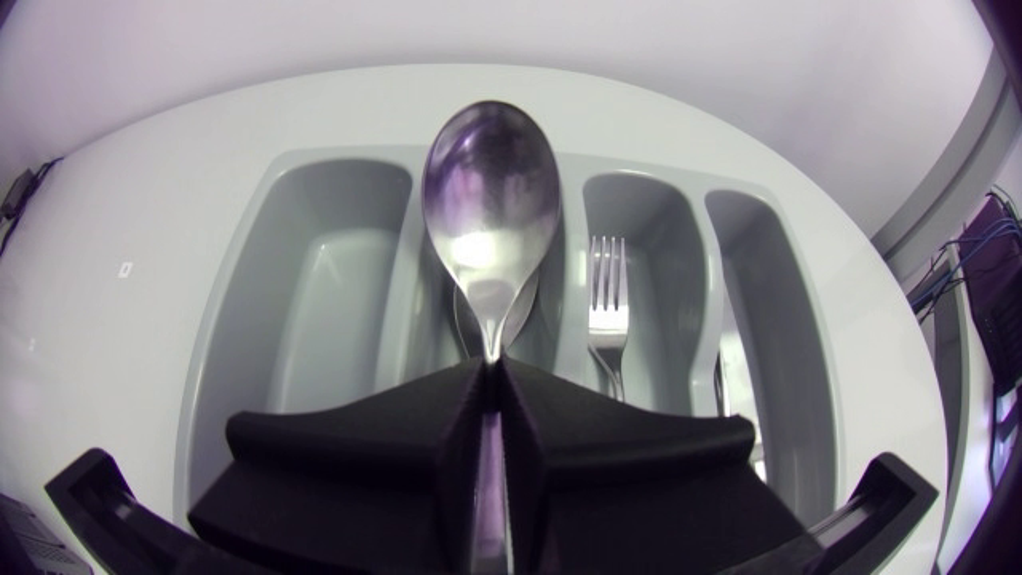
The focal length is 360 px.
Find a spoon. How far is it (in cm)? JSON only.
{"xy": [491, 182], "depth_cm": 9.7}
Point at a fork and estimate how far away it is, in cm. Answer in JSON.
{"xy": [609, 264], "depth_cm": 18.2}
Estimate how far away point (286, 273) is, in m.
0.168
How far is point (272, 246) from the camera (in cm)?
15.5
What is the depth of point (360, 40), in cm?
31.8
